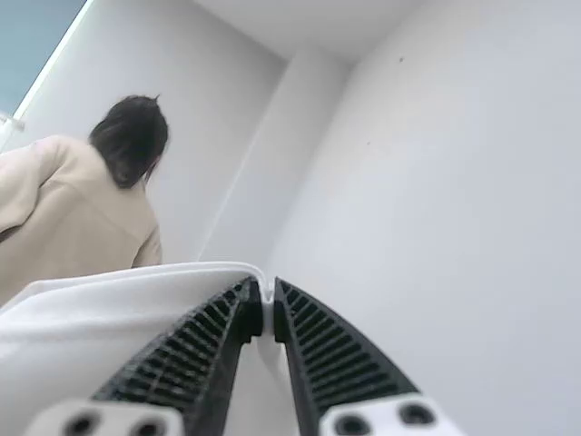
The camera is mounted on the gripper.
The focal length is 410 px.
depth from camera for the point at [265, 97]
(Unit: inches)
54.8 in
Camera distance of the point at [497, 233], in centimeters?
42.0 cm
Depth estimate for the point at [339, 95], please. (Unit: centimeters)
118.8 cm
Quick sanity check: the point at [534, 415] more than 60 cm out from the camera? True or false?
false
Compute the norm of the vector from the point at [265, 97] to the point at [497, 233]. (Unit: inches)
43.0 in
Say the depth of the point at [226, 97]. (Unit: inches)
53.6 in
